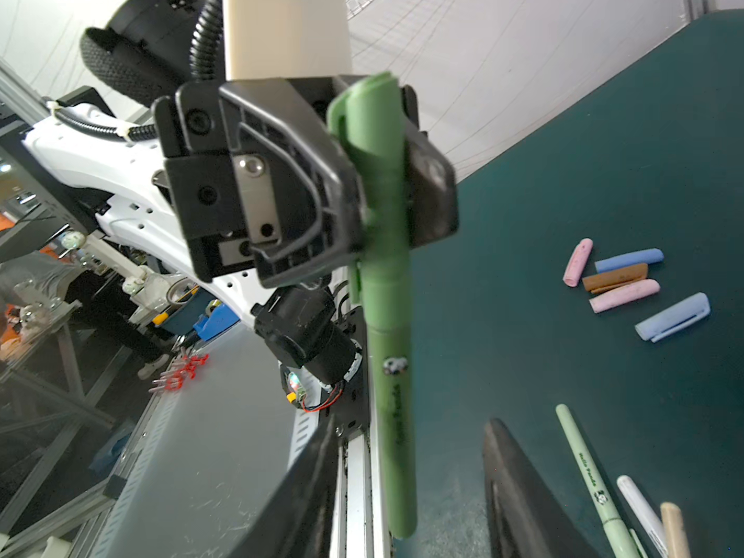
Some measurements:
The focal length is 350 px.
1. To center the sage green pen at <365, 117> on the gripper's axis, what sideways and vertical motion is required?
left 0.8 cm; up 7.5 cm
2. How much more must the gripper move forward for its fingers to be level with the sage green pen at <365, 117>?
1.9 cm
